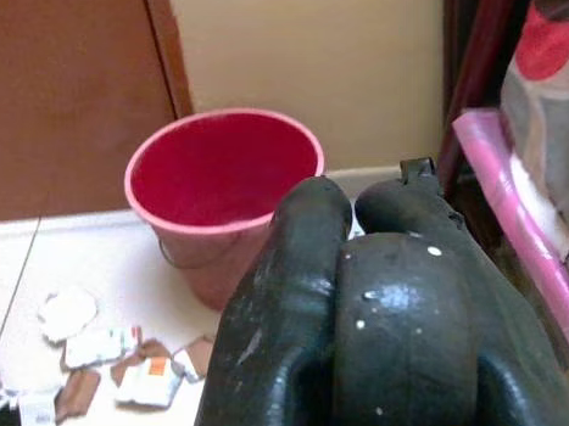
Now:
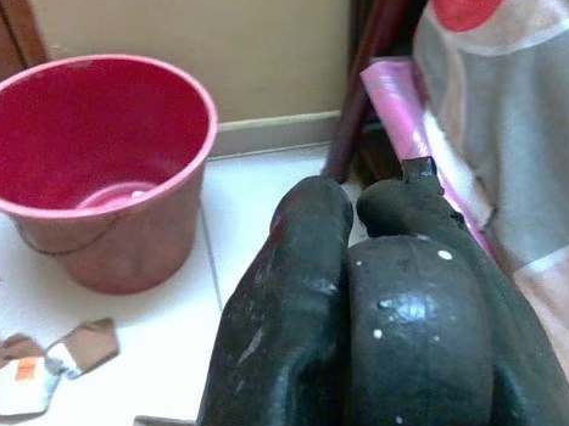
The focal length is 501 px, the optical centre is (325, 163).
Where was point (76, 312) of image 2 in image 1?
[198, 324]
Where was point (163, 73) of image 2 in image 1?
[281, 124]
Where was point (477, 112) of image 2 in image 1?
[555, 151]
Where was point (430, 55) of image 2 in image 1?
[514, 104]
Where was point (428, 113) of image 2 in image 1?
[514, 157]
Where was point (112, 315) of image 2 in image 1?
hidden
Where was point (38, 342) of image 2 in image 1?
[167, 348]
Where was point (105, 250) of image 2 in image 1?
[226, 268]
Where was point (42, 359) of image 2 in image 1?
[169, 361]
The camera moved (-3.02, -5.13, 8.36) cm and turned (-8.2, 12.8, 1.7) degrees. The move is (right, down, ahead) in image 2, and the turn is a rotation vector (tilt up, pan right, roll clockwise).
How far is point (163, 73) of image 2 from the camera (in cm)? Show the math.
Match in image 1: (281, 124)
Lens distortion: small
Without the rotation = (281, 124) rotated by (8.2, -12.8, -1.7) degrees = (159, 50)
Parallax in y = 50 - 73 = -23 px
Pixels from centre = 50 - 163 = -113 px
Depth = (focal length · move down - pixels from centre · move ahead) / parallax = (501 · (-5.13) - (-113) · 8.36) / (-23) = (-2570.13 - (-944.68)) / (-23) = -1625.45 / (-23) = 70.7 cm
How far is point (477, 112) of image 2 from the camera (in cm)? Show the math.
Match in image 1: (555, 151)
Lens distortion: small
Without the rotation = (555, 151) rotated by (8.2, -12.8, -1.7) degrees = (431, 77)
Parallax in x = 431 - 477 = -46 px
Pixels from centre = 431 - 325 = 106 px
Depth = (focal length · move right - pixels from centre · move ahead) / parallax = (501 · (-3.02) - 106 · 8.36) / (-46) = (-1513.02 - 886.16) / (-46) = -2399.18 / (-46) = 52.2 cm
